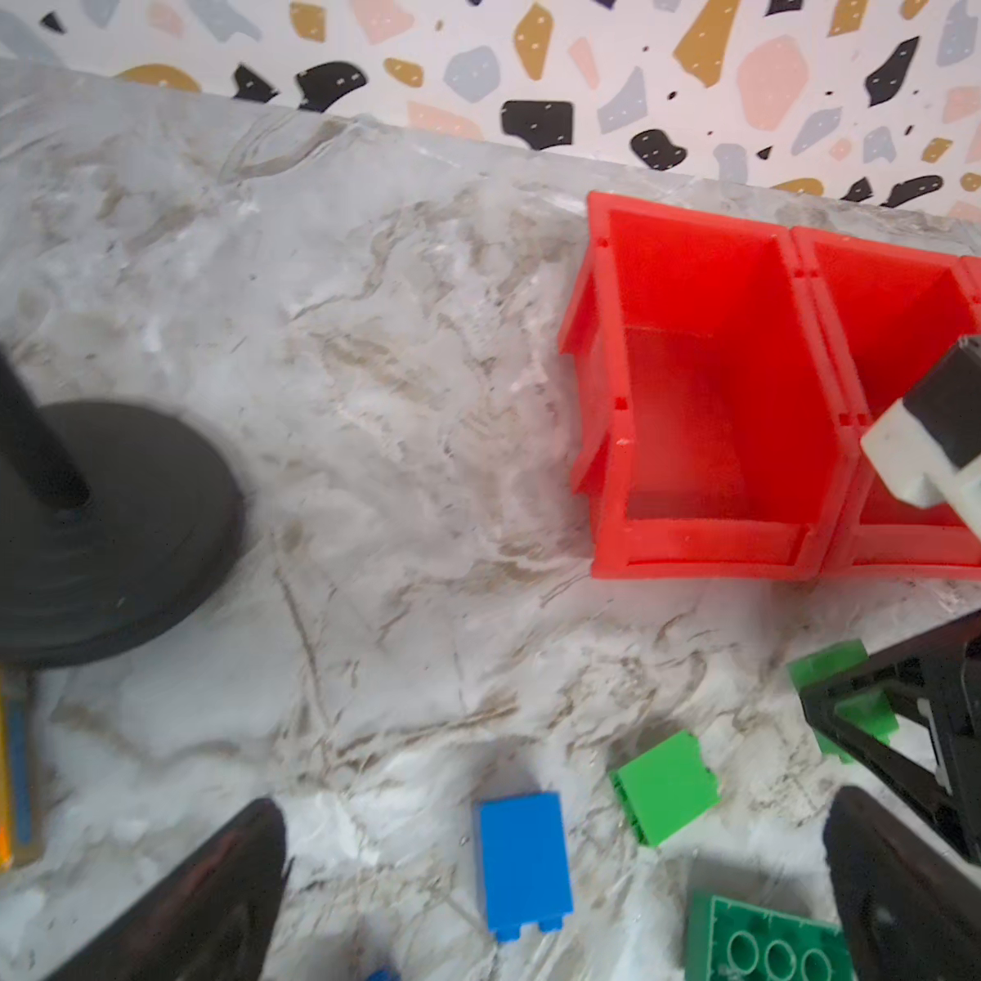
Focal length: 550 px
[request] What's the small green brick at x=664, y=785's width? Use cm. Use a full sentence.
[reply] A gripper closing on the small green brick at x=664, y=785 needs an opening of about 4.0 centimetres.
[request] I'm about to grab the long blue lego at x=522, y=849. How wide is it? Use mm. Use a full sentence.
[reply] The long blue lego at x=522, y=849 has a width of 32 millimetres.
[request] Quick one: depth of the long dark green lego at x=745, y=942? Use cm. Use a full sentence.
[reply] The long dark green lego at x=745, y=942 appears at a camera distance of 22.0 centimetres.
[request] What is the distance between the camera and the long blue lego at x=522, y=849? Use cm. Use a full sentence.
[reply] The range from the camera to the long blue lego at x=522, y=849 is 20.3 centimetres.
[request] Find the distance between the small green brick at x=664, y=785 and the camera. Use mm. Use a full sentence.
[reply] The small green brick at x=664, y=785 lies at roughly 239 millimetres from the camera.
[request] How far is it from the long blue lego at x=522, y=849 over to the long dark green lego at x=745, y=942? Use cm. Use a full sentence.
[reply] The long blue lego at x=522, y=849 and the long dark green lego at x=745, y=942 are 10.0 centimetres apart.
